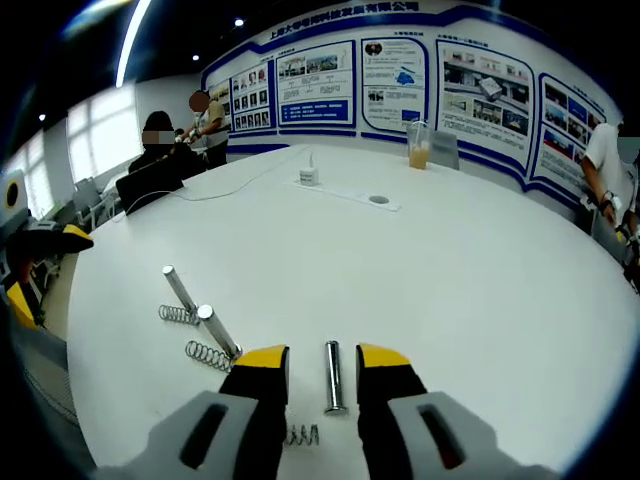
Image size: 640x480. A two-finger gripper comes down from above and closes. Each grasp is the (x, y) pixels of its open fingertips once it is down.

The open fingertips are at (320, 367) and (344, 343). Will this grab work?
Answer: No

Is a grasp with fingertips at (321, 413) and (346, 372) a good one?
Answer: No

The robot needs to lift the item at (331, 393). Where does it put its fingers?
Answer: [[312, 377], [356, 376]]

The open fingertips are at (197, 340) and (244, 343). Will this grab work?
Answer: Yes

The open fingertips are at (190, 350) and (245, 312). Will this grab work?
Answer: Yes

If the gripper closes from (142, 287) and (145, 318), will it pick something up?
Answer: No

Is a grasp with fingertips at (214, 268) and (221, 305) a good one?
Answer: No

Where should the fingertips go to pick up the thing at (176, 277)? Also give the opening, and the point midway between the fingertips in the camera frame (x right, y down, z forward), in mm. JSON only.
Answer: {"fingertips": [[180, 312], [181, 275]], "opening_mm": 55, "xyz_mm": [-140, 44, 168]}

